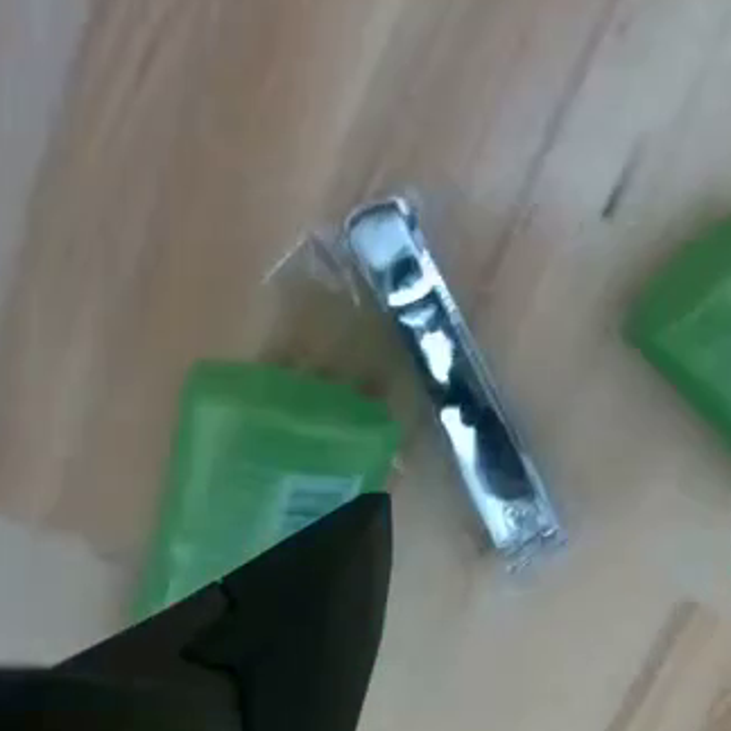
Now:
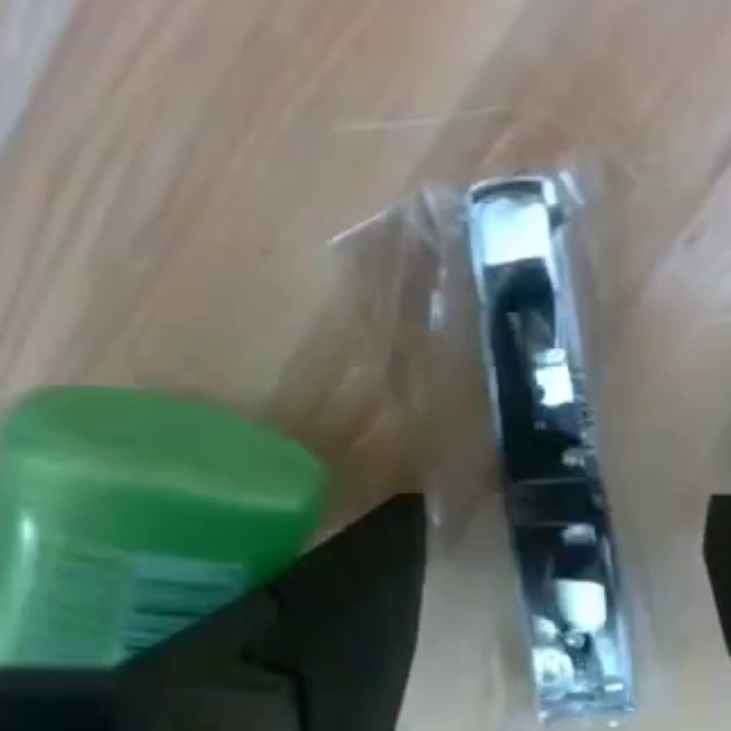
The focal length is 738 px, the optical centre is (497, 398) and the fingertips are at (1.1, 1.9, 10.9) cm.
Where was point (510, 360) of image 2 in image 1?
[404, 335]
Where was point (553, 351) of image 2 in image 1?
[433, 322]
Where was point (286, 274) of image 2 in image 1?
[242, 297]
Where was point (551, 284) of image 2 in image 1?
[421, 271]
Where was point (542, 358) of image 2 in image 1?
[425, 329]
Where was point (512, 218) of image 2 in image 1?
[380, 231]
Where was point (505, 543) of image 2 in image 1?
[443, 456]
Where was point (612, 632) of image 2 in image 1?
[536, 495]
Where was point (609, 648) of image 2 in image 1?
[537, 506]
